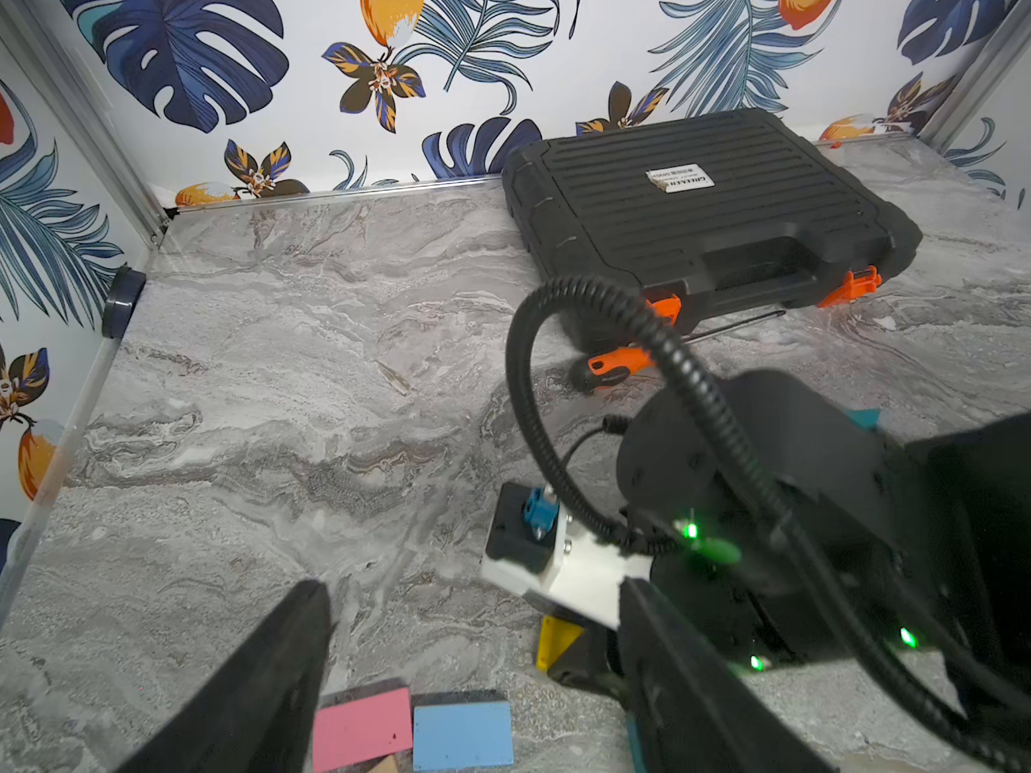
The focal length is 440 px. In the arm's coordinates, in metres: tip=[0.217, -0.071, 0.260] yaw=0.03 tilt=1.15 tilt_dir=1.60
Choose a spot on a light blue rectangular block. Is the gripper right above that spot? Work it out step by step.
Light blue rectangular block: at (462, 732)
Going straight down, the gripper lands at: (473, 697)
Offset right in the picture ≈ -0.008 m
Offset up in the picture ≈ -0.018 m
Picture right, in the arm's axes = (cos(yaw), sin(yaw)) = (cos(0.03), sin(0.03)) = (1.000, 0.030)
Picture up, in the arm's axes = (-sin(yaw), cos(yaw)) = (-0.030, 1.000)
Move = offset right × picture right + offset up × picture up = -0.008 × (1.000, 0.030) + (-0.018) × (-0.030, 1.000) = (-0.007, -0.018) m
Target = tip + move = (0.217, -0.071) + (-0.007, -0.018) = (0.210, -0.089) m
Distance to move = √((-0.007)² + (-0.018)²) = 0.019 m
Lined up (within 0.02 m)? 0.019 < 0.02, so yes
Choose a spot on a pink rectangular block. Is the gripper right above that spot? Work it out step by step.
Pink rectangular block: at (362, 727)
Going straight down, the gripper lands at: (473, 697)
Offset right in the picture ≈ -0.069 m
Offset up in the picture ≈ -0.015 m
Picture right, in the arm's axes = (cos(yaw), sin(yaw)) = (cos(0.03), sin(0.03)) = (1.000, 0.030)
Picture up, in the arm's axes = (-sin(yaw), cos(yaw)) = (-0.030, 1.000)
Move = offset right × picture right + offset up × picture up = -0.069 × (1.000, 0.030) + (-0.015) × (-0.030, 1.000) = (-0.069, -0.017) m
Target = tip + move = (0.217, -0.071) + (-0.069, -0.017) = (0.148, -0.088) m
Distance to move = √((-0.069)² + (-0.017)²) = 0.071 m
Lined up (within 0.02 m)? 0.071 ≥ 0.02, so no
